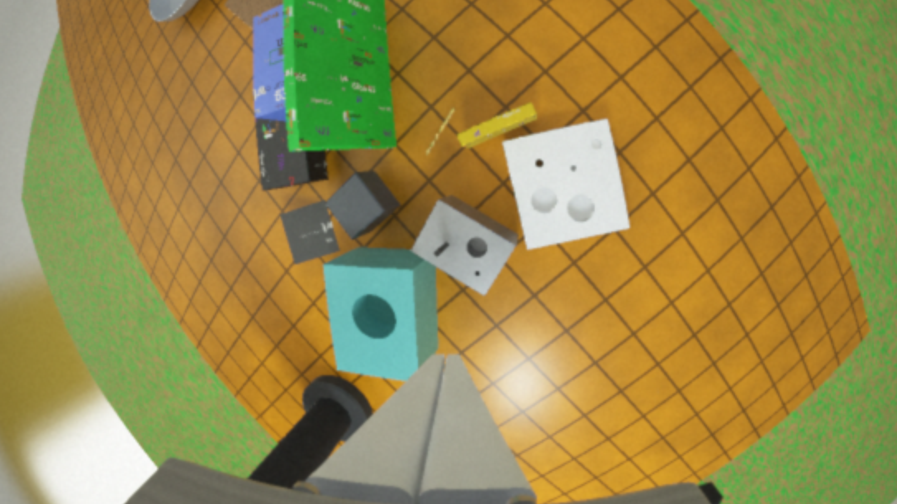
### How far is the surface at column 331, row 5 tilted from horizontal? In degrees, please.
76

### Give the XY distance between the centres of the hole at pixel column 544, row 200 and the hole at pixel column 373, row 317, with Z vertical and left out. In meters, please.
0.161

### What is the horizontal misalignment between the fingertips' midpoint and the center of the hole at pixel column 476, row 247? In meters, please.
0.015

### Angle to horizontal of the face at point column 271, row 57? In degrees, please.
0

